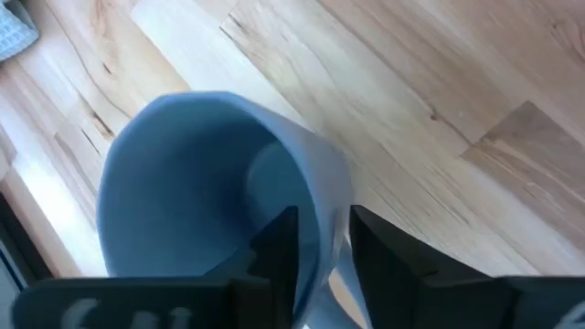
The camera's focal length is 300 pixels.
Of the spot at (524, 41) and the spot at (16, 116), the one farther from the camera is the spot at (16, 116).
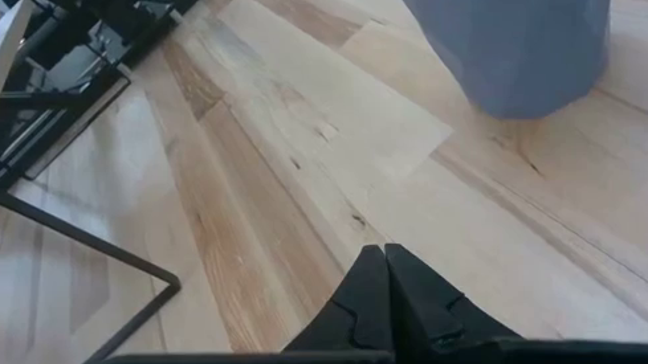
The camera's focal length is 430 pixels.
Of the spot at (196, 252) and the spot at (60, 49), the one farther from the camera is the spot at (60, 49).
